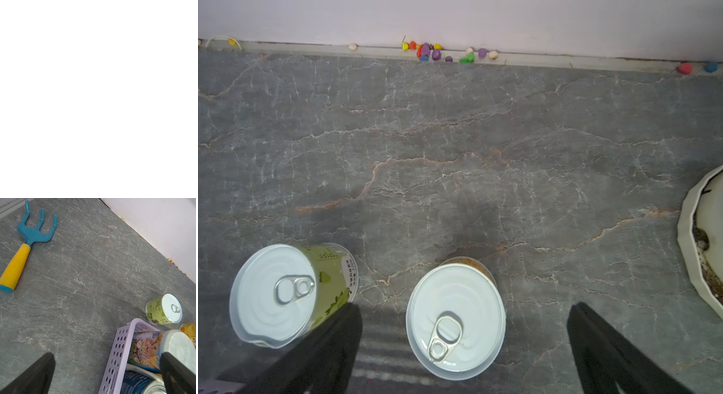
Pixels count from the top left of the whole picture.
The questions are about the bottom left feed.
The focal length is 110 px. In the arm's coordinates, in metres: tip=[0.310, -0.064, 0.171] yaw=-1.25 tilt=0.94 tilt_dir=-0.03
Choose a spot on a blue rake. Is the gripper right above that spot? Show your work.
Blue rake: at (23, 249)
Where the gripper would land: (72, 349)
Gap right in the picture ≈ -0.125 m
Gap up in the picture ≈ 0.183 m
Picture right, in the arm's axes = (cos(yaw), sin(yaw)) = (cos(-1.25), sin(-1.25)) = (0.315, -0.949)
Picture up, in the arm's axes = (-sin(yaw), cos(yaw)) = (0.949, 0.315)
Move = gap right × picture right + gap up × picture up = -0.125 × (0.315, -0.949) + 0.183 × (0.949, 0.315) = (0.134, 0.176) m
New position = tip + move = (0.310, -0.064) + (0.134, 0.176) = (0.444, 0.112) m
Distance to move = √(0.134² + 0.176²) = 0.221 m
Lined up (within 0.02 m)? 0.221 ≥ 0.02, so no
